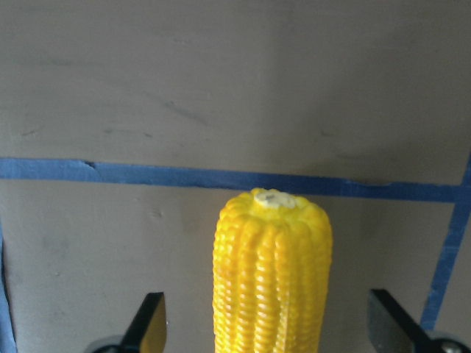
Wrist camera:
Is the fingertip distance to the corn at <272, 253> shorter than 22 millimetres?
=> no
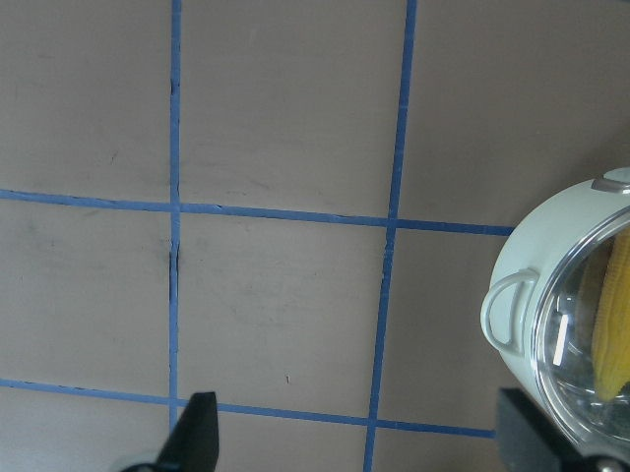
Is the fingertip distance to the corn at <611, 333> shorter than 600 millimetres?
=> yes
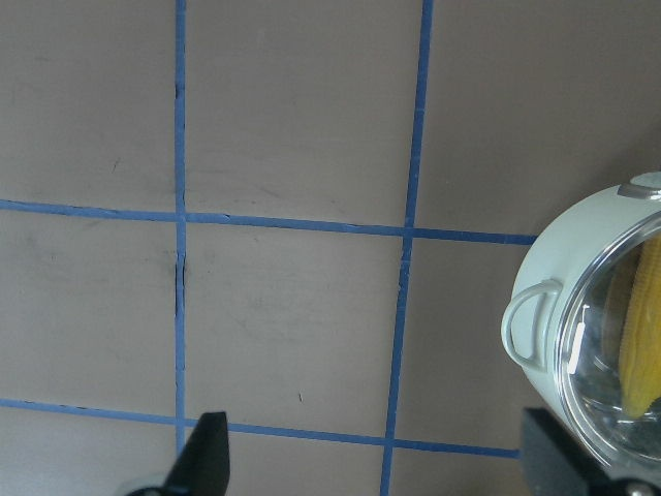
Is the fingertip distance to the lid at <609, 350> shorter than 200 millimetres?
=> no
